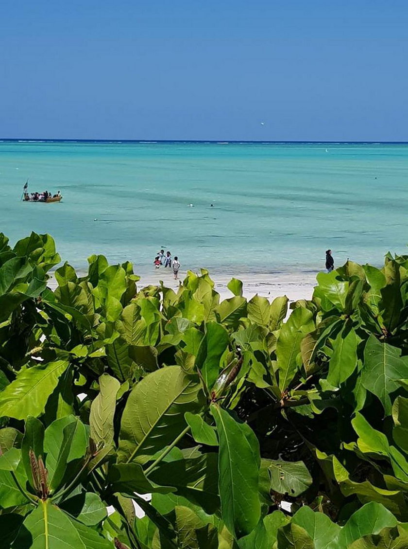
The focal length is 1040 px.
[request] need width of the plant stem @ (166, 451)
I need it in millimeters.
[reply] 8 millimeters
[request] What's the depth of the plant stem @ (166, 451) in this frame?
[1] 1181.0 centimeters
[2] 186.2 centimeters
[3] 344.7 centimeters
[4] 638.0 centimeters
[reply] 2
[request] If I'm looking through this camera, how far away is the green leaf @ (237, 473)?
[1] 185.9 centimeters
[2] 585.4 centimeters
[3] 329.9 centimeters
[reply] 1
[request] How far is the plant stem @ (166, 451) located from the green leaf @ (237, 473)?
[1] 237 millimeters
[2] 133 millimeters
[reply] 2
